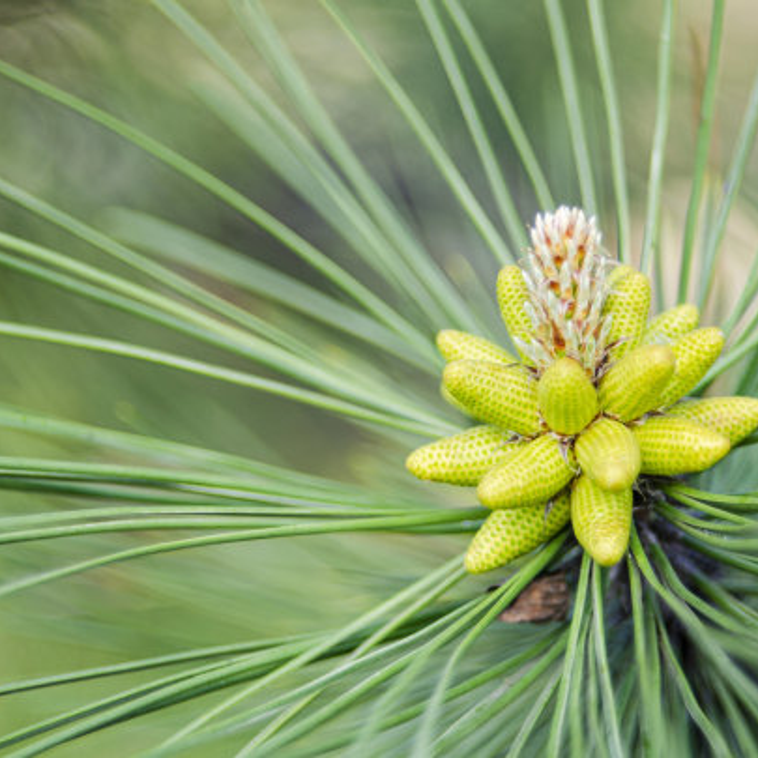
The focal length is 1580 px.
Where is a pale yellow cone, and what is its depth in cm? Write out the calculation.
Position in the image: (463, 455)
Edge pixels: (408, 470), (526, 442)
Apparent size = √((526 − 408)² + (470 − 442)²) = 121 px
Real size ≈ 1.9 cm
Depth = focal length × real size ÷ apparent size = 1580 × 1.9 ÷ 121 = 24.8 cm
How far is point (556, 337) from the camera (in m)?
0.250
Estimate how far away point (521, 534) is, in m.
0.245
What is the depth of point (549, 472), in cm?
24.0
